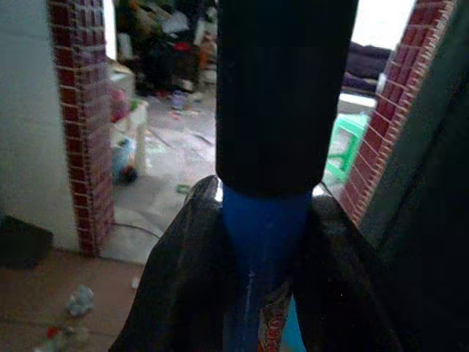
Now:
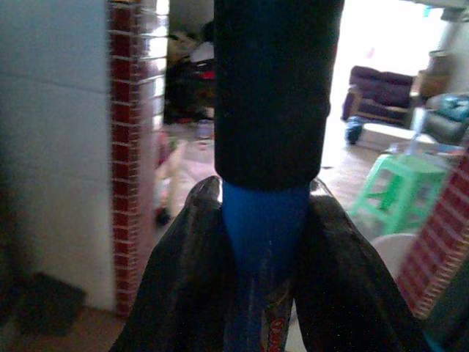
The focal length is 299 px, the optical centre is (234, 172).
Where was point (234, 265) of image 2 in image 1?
on the gripper
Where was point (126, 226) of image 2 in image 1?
[82, 167]
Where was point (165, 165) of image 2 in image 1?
[124, 121]
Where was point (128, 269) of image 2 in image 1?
[88, 208]
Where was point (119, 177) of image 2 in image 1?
[71, 120]
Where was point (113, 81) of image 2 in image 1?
[55, 27]
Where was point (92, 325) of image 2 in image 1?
[60, 262]
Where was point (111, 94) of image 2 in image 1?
[55, 40]
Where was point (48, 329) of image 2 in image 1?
[19, 264]
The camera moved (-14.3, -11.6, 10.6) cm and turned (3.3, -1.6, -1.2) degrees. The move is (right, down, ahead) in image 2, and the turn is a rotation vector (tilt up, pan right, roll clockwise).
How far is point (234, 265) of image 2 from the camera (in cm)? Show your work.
Match in image 1: it moves with the camera, so can't triangulate
Estimated depth ≈ 7.1 cm
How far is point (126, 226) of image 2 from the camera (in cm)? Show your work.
Match in image 1: (82, 167)
Lens distortion: small
Corrected for the turn = (82, 167) rotated by (-3.3, 1.6, 1.2) degrees = (92, 181)
Shift in y = 181 - 226 = -45 px
Pixels from centre = 181 - 172 = 9 px
Depth = (focal length * move down - pixels from centre * move ahead) / shift = (299 * (-11.6) - 9 * 10.6) / (-45) = (-3468.4 - 95.4) / (-45) = -3563.8 / (-45) = 79.2 cm
